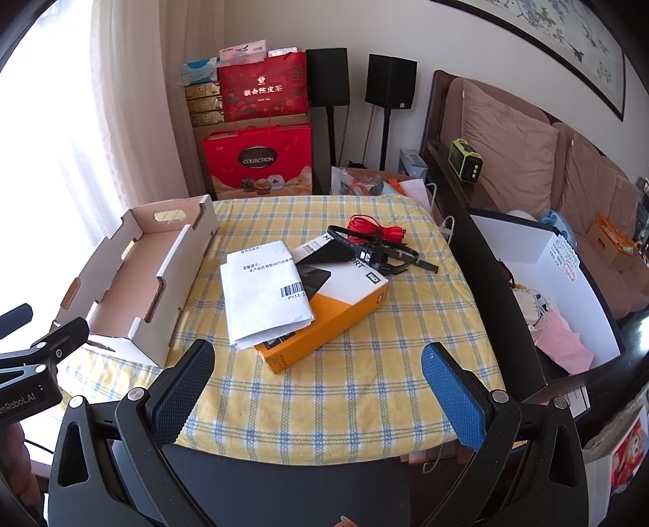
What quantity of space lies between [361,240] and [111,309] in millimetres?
378

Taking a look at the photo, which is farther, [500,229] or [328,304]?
[500,229]

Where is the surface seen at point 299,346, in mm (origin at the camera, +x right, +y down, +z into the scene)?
(-16, 69, 214)

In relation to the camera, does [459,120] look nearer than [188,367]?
No

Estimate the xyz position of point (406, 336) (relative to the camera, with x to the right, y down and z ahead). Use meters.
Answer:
(0.095, 0.073, 0.250)

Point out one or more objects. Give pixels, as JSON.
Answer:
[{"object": "brown sofa", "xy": [527, 154]}, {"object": "black strap", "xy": [377, 251]}, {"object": "red cable", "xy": [373, 229]}]

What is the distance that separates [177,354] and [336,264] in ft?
0.66

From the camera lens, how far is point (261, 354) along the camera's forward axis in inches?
7.79

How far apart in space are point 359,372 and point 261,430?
106 millimetres

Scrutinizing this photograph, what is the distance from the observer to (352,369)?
8.86 inches

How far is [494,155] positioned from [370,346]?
0.91 m

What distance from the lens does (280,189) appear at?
76.9 cm

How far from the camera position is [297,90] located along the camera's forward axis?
24.19 inches

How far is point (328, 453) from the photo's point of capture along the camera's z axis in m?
0.17

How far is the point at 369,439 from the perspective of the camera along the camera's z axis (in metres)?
0.17

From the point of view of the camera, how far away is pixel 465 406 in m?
0.06

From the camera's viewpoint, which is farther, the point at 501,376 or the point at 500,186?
the point at 500,186

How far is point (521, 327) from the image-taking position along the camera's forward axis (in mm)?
208
